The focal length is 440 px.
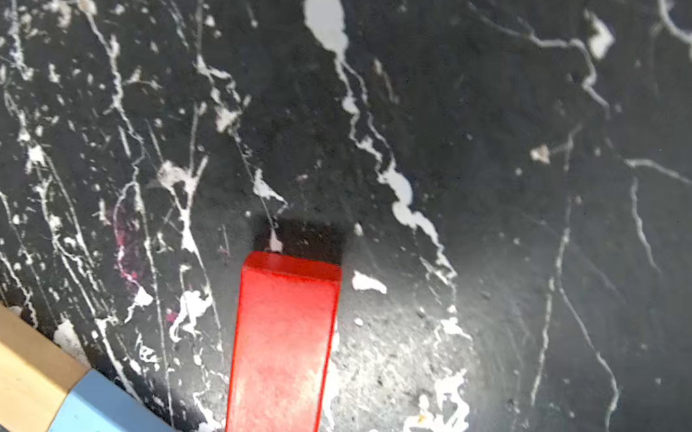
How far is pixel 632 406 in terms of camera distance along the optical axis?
0.151 meters

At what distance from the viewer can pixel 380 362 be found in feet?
0.490

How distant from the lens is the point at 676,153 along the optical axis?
0.133 meters

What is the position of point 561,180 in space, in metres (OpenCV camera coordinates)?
(0.059, -0.009, 0.135)

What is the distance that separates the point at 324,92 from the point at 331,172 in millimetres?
22

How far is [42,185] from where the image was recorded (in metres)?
0.137

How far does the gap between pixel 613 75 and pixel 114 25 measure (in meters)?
0.142

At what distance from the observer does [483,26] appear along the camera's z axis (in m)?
0.126

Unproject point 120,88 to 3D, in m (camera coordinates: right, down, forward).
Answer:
(-0.072, -0.038, 0.130)

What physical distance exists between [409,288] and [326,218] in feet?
0.109

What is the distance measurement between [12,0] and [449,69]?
137mm

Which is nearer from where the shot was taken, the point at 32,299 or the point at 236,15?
the point at 236,15

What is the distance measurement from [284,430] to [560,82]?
0.121 meters

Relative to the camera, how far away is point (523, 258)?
0.462ft

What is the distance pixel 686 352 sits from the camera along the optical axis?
0.147 metres

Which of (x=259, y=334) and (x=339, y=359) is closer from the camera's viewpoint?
(x=259, y=334)

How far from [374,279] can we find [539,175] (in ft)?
0.179

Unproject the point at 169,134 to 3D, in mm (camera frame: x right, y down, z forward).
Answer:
(-57, -24, 133)

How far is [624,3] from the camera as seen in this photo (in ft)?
0.409

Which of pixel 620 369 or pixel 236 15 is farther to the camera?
pixel 620 369

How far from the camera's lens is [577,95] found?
0.426ft
